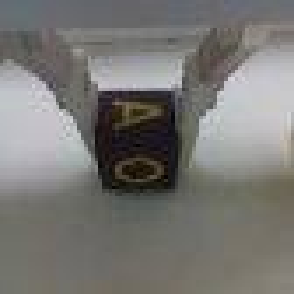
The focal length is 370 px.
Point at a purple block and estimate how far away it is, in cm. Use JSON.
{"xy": [141, 148], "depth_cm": 15.8}
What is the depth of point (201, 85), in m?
0.140
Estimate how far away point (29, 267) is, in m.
0.156
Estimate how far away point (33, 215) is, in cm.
17.1
